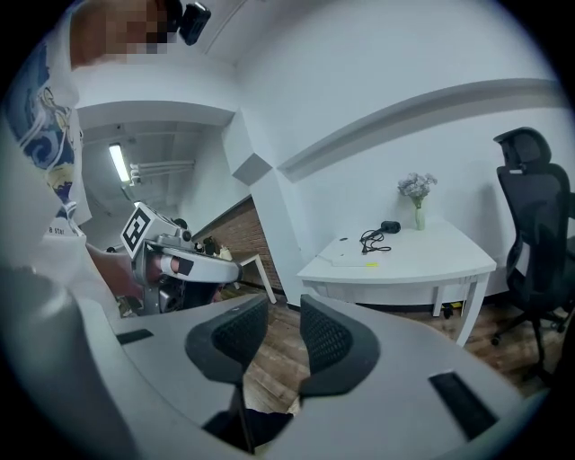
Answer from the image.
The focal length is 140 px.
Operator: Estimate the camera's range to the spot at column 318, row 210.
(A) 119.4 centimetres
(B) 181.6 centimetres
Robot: (A)
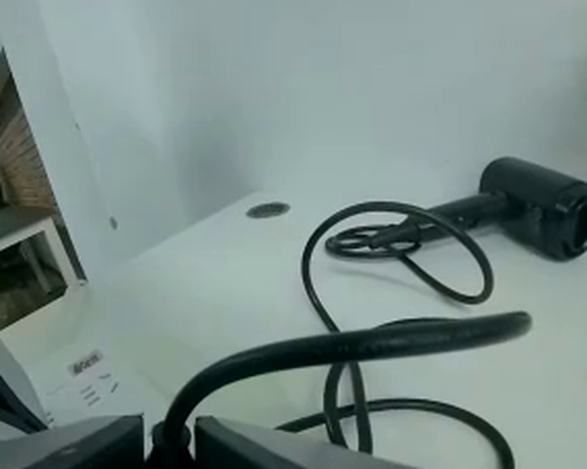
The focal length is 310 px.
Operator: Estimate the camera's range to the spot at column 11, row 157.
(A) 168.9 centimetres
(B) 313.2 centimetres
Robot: (A)
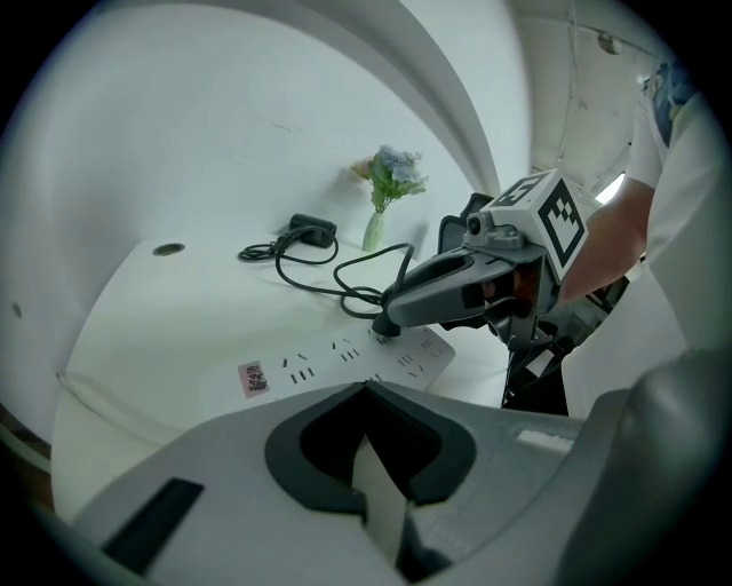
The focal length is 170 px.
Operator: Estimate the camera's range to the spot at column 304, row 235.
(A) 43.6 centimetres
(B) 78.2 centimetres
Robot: (A)
